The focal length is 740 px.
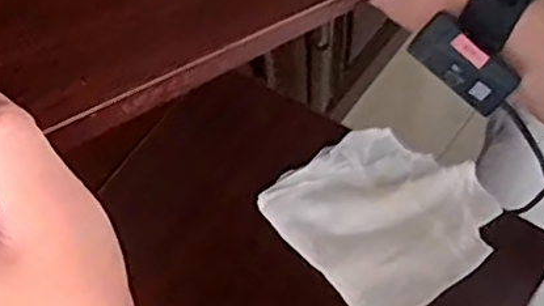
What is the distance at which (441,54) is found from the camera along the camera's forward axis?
0.481 meters

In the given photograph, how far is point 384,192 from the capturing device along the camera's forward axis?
2.029ft

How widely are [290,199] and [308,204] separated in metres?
0.018

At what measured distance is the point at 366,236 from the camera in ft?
1.970

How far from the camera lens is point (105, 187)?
63.3 cm

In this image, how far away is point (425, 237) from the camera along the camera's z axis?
591mm

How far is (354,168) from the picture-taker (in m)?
0.635

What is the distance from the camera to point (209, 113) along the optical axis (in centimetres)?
65.5

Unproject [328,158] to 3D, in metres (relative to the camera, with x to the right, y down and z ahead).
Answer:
(0.049, 0.006, 0.644)

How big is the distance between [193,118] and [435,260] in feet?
0.789

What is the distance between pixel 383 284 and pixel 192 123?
217 millimetres

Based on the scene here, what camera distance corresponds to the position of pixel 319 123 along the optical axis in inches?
26.21

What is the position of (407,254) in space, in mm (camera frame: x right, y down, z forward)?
(108, 82, 588)

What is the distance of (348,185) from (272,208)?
69mm

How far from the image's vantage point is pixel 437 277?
0.576 metres

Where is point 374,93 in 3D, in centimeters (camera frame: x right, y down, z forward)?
(14.0, -8.0, 102.3)

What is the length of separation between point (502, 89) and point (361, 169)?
0.186m
